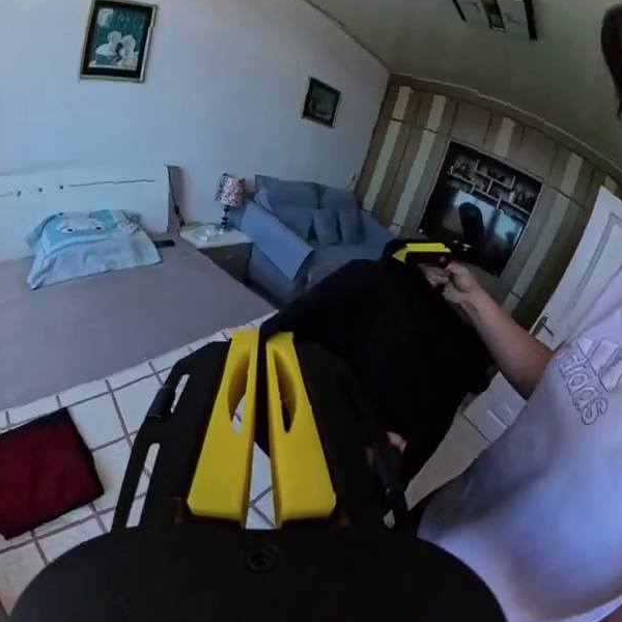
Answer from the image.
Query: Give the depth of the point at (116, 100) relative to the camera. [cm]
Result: Roughly 149.8 centimetres.
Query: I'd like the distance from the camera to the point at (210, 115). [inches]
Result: The depth is 85.7 inches.
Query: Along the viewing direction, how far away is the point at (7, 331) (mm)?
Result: I'd say 859 millimetres.
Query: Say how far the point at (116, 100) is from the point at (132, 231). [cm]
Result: Approximately 106.3 centimetres.
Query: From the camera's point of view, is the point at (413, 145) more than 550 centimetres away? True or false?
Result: false
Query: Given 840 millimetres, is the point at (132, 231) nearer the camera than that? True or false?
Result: false
